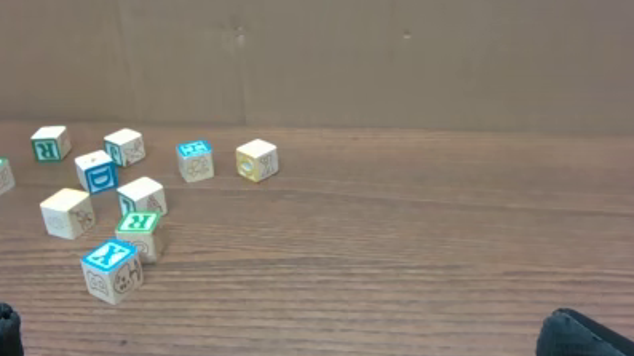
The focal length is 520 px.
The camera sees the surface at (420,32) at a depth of 571 mm.
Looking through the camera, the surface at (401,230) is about 446 mm away.
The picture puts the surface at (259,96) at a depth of 630 mm.
